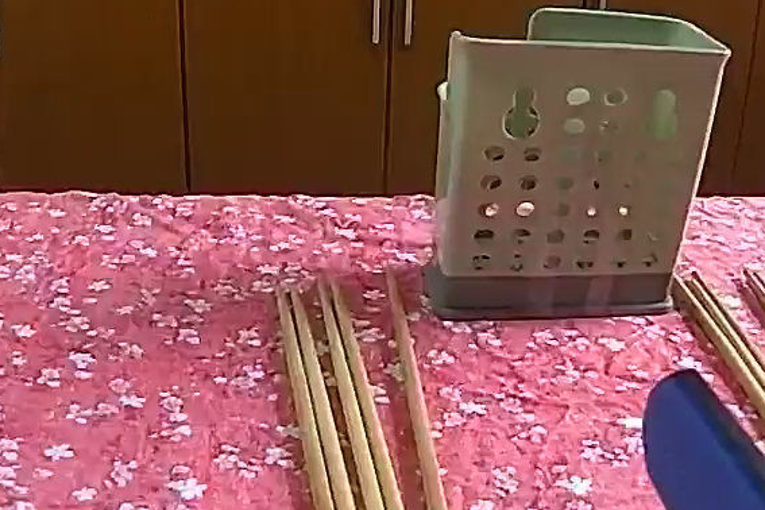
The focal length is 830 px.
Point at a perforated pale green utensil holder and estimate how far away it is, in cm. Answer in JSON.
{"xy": [574, 130], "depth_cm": 37.0}
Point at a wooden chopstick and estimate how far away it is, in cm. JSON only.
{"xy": [342, 367], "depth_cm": 36.4}
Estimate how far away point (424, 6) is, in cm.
151.4
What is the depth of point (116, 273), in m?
0.445
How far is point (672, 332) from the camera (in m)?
0.393
